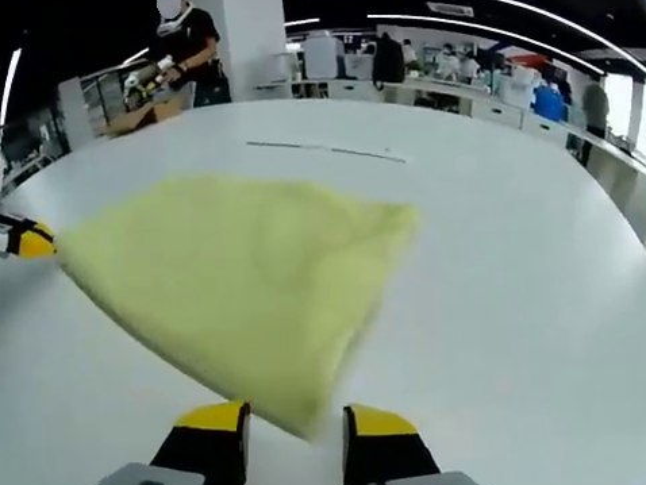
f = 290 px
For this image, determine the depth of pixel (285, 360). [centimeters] 13.4cm.
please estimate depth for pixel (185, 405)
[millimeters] 112mm.
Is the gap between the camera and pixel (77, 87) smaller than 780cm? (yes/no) Yes.
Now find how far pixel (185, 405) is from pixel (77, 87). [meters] 6.235m.
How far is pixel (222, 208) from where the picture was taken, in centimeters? 26.5cm.
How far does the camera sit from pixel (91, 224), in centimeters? 27.1cm.
